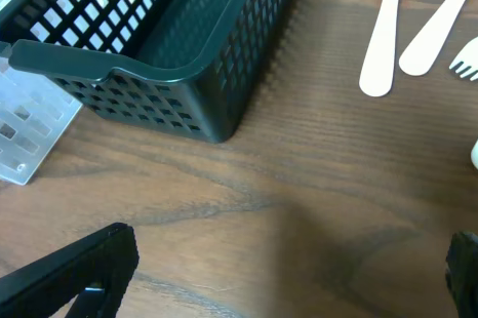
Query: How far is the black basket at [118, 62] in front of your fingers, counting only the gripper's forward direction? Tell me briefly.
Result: Around 3 in forward.
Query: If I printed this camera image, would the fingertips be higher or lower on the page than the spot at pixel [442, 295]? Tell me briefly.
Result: In the camera image, the fingertips appear higher than the spot at pixel [442, 295].
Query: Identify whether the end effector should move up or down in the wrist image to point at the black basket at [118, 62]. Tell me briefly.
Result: Up, in its own frame.
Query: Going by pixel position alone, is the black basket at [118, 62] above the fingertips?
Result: Yes.
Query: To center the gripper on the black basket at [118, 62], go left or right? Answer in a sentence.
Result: It's left for the black basket at [118, 62].
